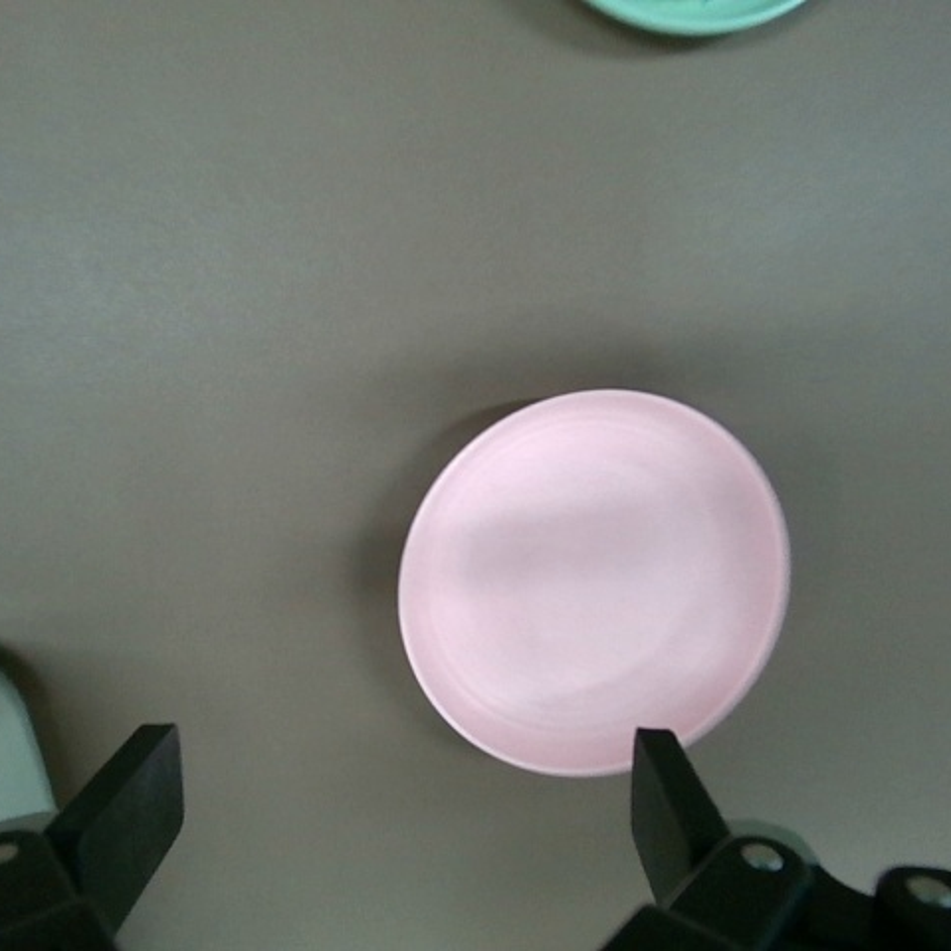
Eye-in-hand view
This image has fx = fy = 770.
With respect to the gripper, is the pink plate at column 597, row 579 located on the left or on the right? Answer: Hmm, right.
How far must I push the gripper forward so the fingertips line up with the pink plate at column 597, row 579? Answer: 23.9 cm ahead.
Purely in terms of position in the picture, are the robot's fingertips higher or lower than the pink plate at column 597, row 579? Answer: The robot's fingertips are lower in the picture.
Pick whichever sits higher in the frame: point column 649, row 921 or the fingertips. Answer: In the frame, the fingertips appear higher than point column 649, row 921.
